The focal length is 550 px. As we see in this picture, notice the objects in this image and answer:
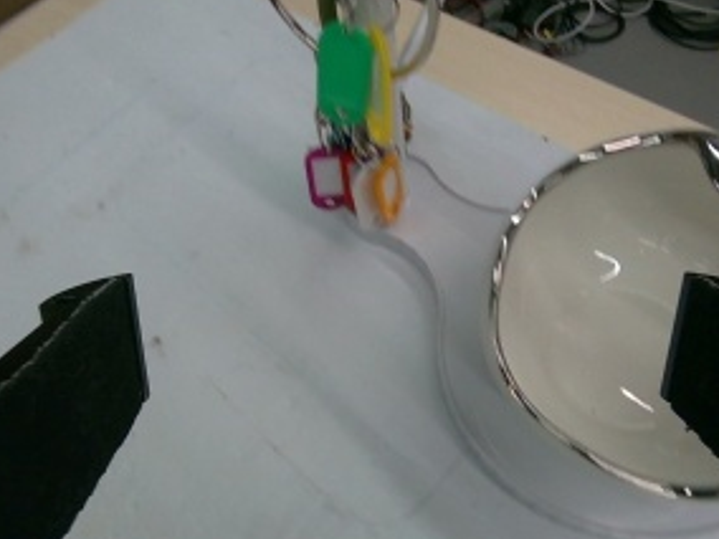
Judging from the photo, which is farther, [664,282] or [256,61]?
[256,61]

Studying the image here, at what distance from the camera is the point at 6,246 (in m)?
0.355

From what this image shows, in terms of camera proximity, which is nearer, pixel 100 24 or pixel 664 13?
pixel 100 24

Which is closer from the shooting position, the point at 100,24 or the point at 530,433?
the point at 530,433

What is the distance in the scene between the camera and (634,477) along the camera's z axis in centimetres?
18.4

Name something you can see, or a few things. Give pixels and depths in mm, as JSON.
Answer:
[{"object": "bowl", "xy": [621, 337], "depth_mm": 255}]

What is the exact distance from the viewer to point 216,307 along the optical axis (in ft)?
1.028

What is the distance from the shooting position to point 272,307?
0.309m

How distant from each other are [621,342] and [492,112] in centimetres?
17.3

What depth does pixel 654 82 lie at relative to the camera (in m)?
1.172

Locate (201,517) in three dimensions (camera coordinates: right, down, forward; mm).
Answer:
(-76, 119, 260)

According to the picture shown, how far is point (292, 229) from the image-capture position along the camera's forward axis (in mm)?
333

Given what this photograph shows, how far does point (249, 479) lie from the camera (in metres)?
0.266

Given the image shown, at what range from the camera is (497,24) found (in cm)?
129.0

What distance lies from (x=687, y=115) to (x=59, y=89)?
45.18 inches

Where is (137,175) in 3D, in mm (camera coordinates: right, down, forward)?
(-151, -64, 370)

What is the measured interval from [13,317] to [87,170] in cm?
11.3

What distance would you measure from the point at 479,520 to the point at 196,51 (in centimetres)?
37.8
